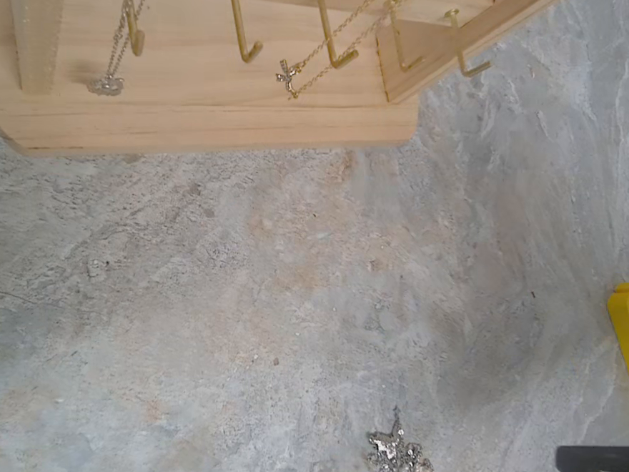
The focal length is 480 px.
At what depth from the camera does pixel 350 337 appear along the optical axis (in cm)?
27.6

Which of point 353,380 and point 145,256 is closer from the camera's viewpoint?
point 145,256

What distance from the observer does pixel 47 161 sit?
0.203 metres

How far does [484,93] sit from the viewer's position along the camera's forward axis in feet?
1.235

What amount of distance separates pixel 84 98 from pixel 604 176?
433 mm

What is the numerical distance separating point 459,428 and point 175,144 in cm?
23.6

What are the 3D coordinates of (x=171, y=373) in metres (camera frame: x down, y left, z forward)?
(0.060, 0.068, 0.218)

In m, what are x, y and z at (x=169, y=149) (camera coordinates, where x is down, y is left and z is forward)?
(-0.039, 0.073, 0.231)

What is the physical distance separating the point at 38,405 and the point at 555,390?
34.1cm

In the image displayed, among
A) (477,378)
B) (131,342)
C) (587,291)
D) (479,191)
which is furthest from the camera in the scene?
(587,291)

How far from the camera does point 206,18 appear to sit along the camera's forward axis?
0.804 feet

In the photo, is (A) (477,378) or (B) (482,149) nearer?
(A) (477,378)

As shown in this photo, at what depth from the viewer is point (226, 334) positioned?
0.236m

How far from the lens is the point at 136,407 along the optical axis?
0.684 ft

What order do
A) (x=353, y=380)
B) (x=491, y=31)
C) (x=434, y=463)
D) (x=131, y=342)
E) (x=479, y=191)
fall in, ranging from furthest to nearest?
(x=479, y=191), (x=434, y=463), (x=353, y=380), (x=491, y=31), (x=131, y=342)

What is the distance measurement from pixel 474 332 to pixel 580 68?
0.276m

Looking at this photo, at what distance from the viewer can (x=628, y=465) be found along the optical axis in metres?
0.230

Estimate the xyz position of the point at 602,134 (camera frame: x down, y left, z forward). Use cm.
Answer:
(-8.6, -25.9, 45.9)

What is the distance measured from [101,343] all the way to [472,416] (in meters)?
0.234

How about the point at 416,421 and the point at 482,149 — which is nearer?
the point at 416,421

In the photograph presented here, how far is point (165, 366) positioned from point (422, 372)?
0.160m

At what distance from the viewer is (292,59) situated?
271 millimetres

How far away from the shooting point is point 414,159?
1.070 feet
